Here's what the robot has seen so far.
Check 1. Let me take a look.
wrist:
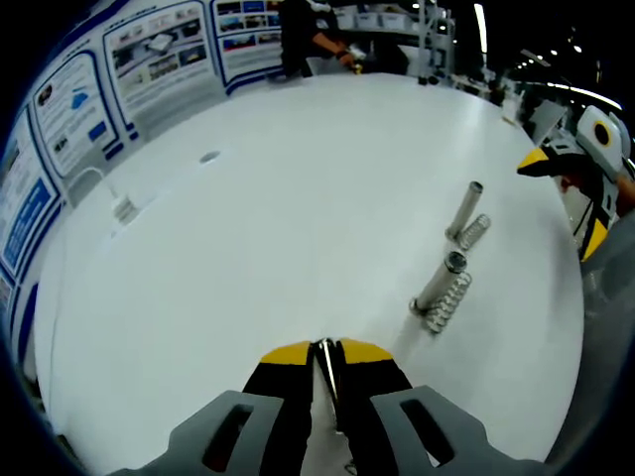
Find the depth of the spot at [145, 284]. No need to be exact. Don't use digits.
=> Fifteen centimetres.
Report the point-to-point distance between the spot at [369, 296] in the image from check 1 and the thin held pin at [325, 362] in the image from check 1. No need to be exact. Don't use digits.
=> Six centimetres.
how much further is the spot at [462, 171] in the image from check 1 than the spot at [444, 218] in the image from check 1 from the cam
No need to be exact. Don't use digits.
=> Five centimetres.
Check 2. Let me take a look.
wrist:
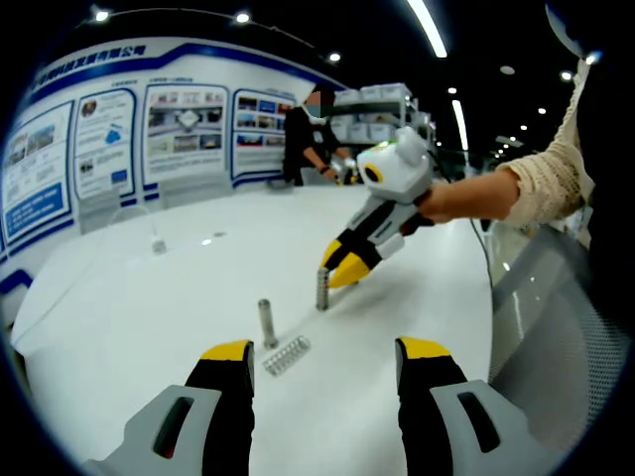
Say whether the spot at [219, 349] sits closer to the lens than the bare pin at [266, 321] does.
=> Yep.
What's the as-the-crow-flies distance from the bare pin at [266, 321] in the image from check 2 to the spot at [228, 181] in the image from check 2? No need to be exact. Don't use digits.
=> One hundred ten centimetres.
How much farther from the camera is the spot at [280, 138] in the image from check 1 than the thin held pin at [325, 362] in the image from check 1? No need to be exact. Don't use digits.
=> Twenty-one centimetres.
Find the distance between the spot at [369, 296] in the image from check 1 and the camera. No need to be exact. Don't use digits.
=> Fourteen centimetres.
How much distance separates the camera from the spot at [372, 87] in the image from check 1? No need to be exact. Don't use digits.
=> Sixty-four centimetres.
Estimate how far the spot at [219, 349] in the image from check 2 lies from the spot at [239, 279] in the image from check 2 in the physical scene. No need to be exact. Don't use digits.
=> Twenty-four centimetres.
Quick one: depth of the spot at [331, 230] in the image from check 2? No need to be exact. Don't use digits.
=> Fifty-six centimetres.
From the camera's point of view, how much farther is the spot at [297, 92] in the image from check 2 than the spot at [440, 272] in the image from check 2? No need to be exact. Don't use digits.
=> Two hundred one centimetres.
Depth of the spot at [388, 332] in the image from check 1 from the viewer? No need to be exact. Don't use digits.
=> Twelve centimetres.
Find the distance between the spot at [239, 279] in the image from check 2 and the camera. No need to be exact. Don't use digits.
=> Thirty-one centimetres.
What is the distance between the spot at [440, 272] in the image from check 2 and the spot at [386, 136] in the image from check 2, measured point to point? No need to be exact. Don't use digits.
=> Two hundred forty-two centimetres.
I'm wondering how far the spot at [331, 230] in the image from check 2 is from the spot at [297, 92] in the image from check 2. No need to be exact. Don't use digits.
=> Two hundred seventy-four centimetres.
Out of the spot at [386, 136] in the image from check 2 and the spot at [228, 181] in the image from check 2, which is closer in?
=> The spot at [228, 181] in the image from check 2.
